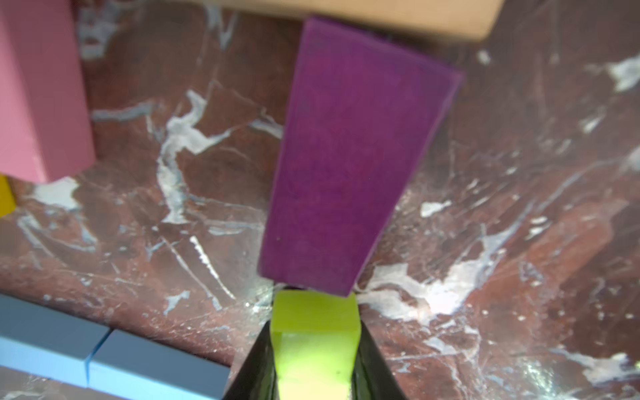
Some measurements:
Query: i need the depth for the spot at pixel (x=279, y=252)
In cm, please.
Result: 6.1 cm
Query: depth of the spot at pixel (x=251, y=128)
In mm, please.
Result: 60 mm
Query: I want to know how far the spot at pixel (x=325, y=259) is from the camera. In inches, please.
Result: 2.4 in
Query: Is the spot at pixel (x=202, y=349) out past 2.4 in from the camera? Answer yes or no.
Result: yes
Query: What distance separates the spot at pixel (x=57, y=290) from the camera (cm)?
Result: 10.1 cm
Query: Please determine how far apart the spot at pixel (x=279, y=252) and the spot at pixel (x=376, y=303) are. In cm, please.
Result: 5.2 cm
